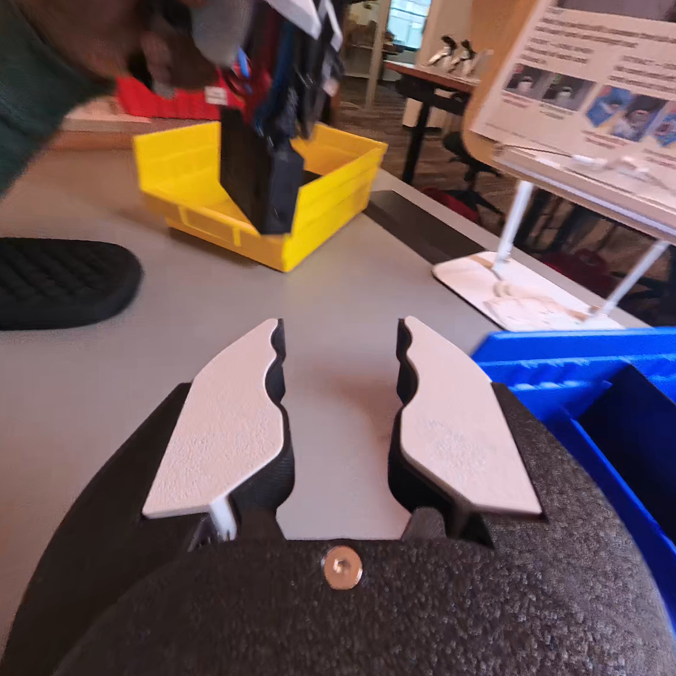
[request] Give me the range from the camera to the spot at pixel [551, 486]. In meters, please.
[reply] The depth is 0.064 meters.
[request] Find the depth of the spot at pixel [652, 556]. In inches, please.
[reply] 8.5 inches, roughly.
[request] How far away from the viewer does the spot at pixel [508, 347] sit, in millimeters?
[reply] That's 210 millimeters.
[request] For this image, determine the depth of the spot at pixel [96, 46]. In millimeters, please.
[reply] I'd say 207 millimeters.
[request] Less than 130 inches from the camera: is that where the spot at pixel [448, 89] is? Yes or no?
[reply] Yes.
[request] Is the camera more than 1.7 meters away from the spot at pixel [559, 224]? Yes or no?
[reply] Yes.
